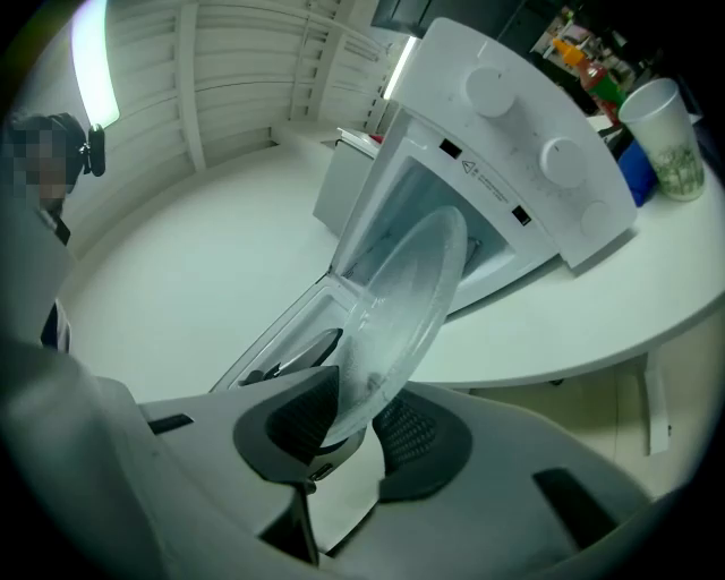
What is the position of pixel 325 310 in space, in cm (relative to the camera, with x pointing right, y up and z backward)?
(-7.5, -5.1, -36.5)

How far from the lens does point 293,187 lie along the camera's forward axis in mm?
1300

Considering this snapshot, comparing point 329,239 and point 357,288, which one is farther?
point 329,239

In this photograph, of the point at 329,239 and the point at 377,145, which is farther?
the point at 329,239

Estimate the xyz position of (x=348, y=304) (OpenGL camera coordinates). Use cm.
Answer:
(-2.7, -3.7, -38.2)

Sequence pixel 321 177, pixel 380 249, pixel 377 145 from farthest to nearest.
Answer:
pixel 321 177 → pixel 377 145 → pixel 380 249

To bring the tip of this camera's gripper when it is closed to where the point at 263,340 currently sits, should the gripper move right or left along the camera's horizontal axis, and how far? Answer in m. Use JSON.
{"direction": "left", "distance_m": 0.175}

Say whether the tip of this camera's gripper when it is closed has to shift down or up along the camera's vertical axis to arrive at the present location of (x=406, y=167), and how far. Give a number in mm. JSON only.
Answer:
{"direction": "up", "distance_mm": 201}

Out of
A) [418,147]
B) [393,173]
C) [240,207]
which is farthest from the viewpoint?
[240,207]

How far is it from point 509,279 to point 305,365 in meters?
0.27

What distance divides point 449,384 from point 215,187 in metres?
1.87

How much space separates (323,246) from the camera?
3.619ft

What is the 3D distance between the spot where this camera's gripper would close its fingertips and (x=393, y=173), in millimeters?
220

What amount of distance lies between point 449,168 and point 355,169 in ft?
2.61

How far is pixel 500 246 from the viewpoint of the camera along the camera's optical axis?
0.22 metres

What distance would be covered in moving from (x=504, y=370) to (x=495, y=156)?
0.21 metres

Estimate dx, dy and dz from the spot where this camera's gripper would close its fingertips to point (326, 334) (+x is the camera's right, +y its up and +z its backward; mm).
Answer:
(-31, 0, -81)

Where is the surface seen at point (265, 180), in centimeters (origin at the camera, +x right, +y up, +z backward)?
(-83.3, 94.1, -125.4)

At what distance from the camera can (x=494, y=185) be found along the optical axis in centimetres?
13.5

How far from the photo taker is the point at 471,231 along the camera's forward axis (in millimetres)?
374

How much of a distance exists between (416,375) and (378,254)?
13.16 inches

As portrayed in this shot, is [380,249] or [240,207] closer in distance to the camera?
[380,249]

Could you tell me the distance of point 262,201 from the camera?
1.13 metres

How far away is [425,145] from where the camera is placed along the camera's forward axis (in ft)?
0.49

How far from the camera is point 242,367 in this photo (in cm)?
25.7

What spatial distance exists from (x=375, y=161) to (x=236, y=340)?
907mm

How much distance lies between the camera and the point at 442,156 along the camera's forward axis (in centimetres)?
14.9
